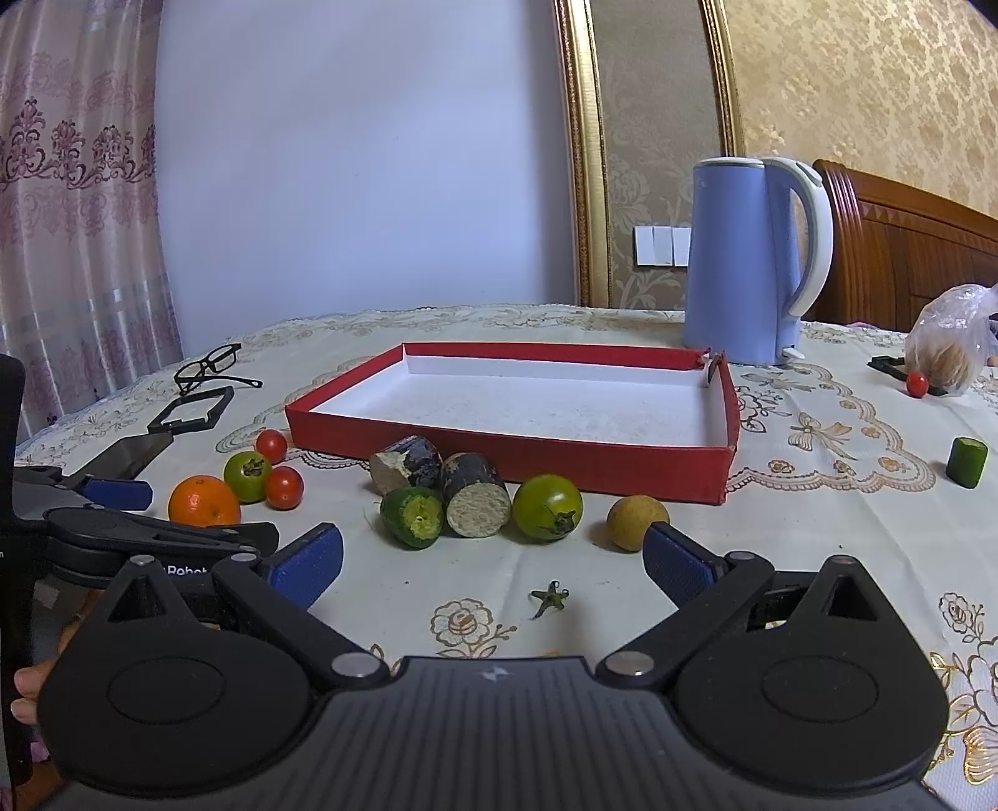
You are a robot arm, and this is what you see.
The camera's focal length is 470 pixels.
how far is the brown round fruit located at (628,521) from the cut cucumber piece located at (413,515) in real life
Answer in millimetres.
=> 104
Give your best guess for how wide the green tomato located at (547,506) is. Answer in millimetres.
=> 34
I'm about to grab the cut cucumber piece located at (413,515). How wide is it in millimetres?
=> 31
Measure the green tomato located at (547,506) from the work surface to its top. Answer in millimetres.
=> 30
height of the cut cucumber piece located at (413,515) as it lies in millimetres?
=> 28
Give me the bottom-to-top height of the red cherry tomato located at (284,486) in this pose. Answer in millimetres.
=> 22
